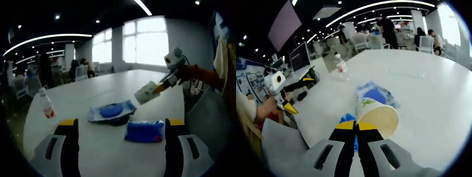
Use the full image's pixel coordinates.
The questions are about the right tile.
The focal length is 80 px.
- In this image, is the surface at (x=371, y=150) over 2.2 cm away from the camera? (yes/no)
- yes
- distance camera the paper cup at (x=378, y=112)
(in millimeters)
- Somewhere near 101 mm.
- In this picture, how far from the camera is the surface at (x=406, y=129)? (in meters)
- The surface at (x=406, y=129) sits about 0.179 m away.
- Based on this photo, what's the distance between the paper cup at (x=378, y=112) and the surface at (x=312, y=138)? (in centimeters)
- Just about 30.0 cm.
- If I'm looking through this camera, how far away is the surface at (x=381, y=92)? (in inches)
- The depth is 12.5 in.
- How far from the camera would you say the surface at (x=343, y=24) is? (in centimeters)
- Roughly 375.5 cm.
